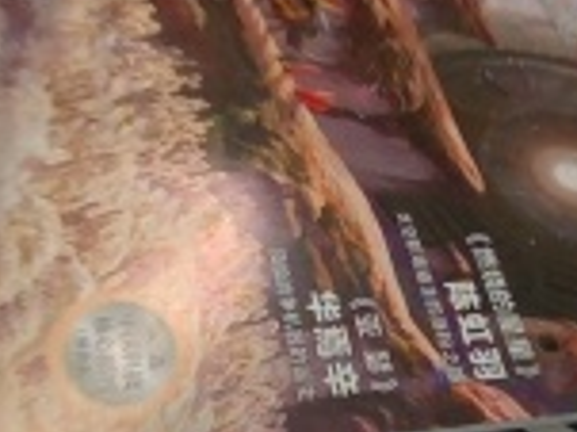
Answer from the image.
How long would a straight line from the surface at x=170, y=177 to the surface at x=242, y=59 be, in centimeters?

My estimate is 4.9 cm.

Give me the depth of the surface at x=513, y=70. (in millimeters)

I'd say 251 mm.

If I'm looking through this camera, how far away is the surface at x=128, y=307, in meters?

Roughly 0.181 m from the viewpoint.

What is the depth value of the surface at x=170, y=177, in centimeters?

Somewhere near 20.2 cm.

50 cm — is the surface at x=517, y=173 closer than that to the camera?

Yes.

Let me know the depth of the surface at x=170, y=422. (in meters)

About 0.168 m.

